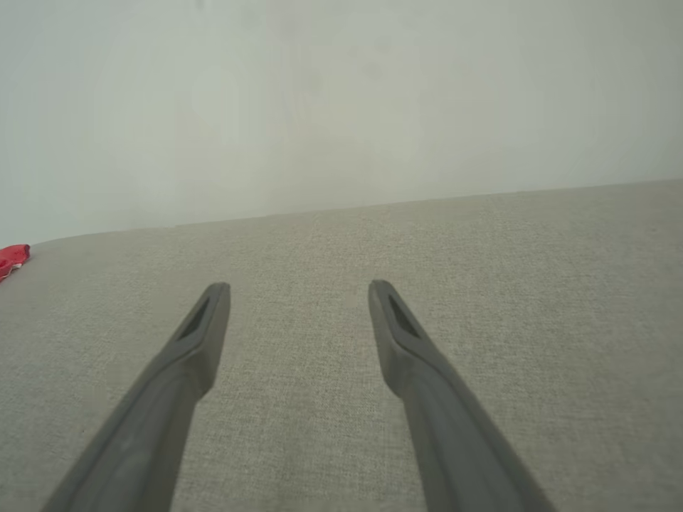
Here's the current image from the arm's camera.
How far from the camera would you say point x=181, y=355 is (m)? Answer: ~0.077 metres
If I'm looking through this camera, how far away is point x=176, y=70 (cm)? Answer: ~50.1 centimetres
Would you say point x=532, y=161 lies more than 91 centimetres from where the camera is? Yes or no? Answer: no
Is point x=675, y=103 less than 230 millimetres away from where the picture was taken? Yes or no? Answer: no
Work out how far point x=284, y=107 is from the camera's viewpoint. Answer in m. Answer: ~0.500 metres
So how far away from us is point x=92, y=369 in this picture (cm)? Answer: ~20.7 centimetres
